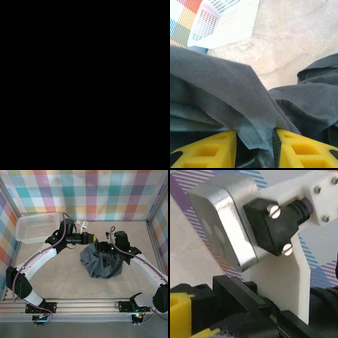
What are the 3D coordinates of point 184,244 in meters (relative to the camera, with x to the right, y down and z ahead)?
(-0.138, -0.019, 0.606)

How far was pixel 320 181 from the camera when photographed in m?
0.141

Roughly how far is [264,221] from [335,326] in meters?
0.079

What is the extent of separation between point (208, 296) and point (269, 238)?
2.29 inches

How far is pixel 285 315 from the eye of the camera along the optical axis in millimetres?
156

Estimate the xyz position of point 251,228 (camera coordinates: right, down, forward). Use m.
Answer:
(-0.001, -0.012, 0.145)

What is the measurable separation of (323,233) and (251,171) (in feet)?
0.636

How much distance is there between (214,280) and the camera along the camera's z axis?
0.191m

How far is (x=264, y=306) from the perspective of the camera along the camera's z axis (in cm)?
16.2

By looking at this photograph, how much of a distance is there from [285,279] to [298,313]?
19mm

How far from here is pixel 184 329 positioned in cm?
17.2

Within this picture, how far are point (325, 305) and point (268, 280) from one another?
0.130 feet

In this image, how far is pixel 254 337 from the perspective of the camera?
0.137 metres

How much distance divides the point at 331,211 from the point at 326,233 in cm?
51.8

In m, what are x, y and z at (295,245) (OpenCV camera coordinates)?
(0.019, -0.004, 0.149)

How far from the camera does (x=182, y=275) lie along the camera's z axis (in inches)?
22.15

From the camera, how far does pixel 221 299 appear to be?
0.183 meters

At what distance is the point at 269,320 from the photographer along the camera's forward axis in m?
0.148
